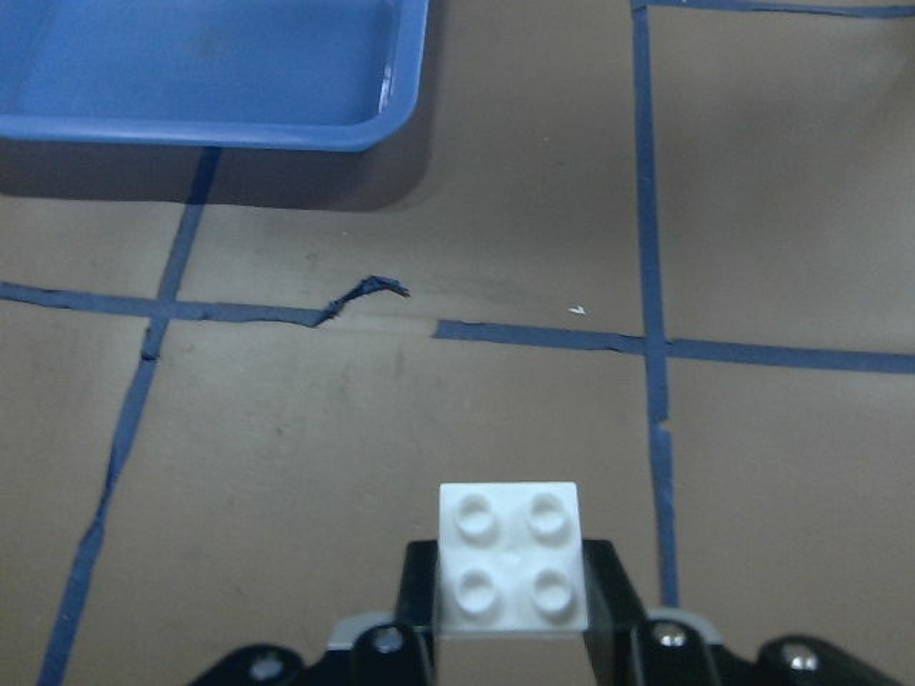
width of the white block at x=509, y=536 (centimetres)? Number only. 3.1
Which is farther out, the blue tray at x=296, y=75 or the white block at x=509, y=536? blue tray
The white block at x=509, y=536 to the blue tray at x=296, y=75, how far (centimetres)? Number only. 33.5
